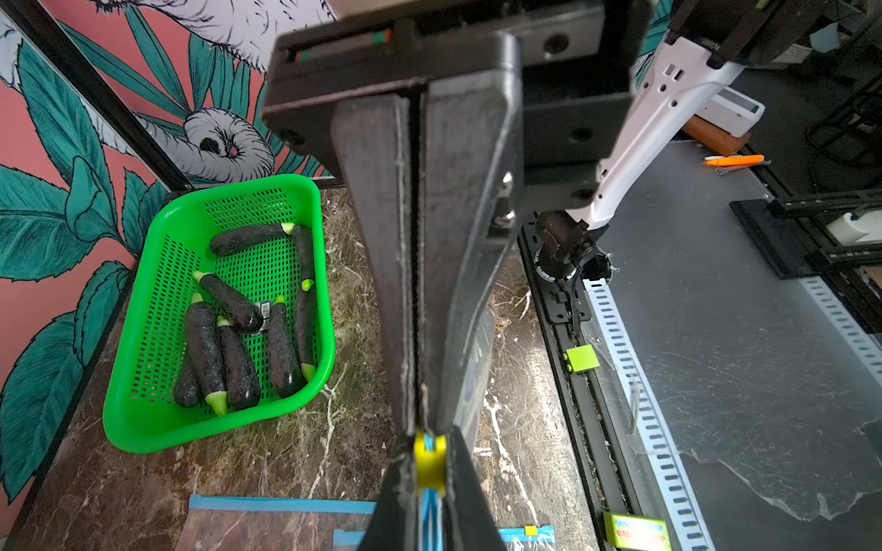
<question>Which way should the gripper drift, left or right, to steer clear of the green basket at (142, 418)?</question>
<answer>Right</answer>
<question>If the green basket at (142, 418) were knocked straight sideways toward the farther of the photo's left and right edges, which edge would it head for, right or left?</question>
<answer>Right</answer>
